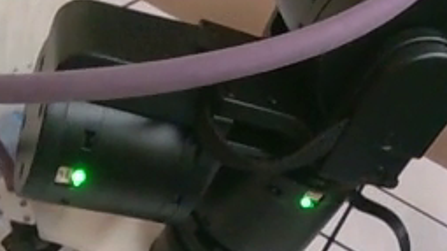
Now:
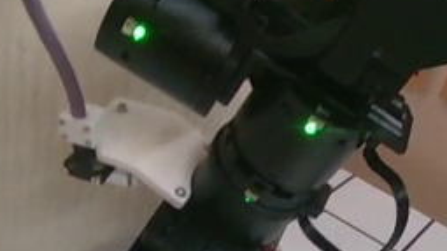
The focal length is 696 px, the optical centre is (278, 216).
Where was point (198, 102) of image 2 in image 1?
moved
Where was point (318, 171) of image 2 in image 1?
moved
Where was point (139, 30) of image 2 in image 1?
moved
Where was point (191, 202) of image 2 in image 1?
moved
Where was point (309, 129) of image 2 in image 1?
moved
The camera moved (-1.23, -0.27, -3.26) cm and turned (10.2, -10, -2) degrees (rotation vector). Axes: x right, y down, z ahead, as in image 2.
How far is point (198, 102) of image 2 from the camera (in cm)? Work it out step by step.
In image 1: it moved, so can't triangulate
Depth ≈ 30.7 cm
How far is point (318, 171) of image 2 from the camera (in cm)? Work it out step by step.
In image 1: it moved, so can't triangulate
Depth ≈ 30.7 cm
